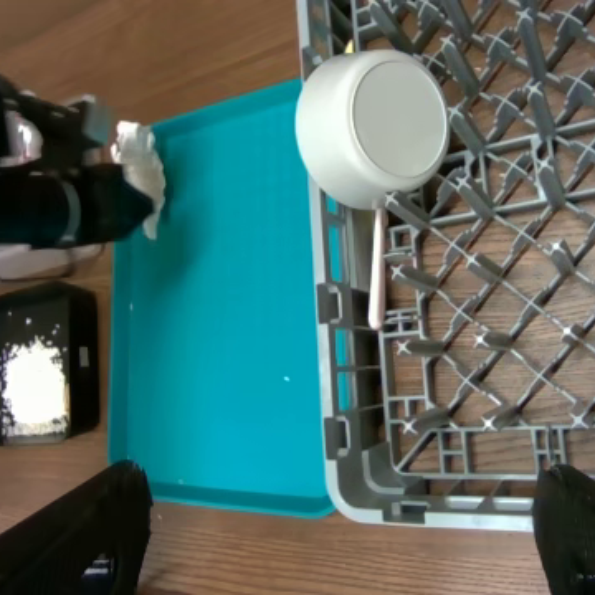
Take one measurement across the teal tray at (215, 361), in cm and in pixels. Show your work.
Physical size ≈ 41.5 cm
Edges: (192, 112), (223, 506)
Size in pixels = √((223 - 192)² + (506 - 112)²) = 395 px
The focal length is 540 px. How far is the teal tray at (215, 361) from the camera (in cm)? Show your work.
Distance = focal length × physical size / size in pixels = 540 × 41.5 / 395 = 56.7 cm
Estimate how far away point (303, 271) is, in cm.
51.3
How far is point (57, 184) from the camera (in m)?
0.435
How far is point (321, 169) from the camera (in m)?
0.383
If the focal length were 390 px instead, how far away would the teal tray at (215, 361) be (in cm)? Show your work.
Distance = focal length × physical size / size in pixels = 390 × 41.5 / 395 = 41.0 cm
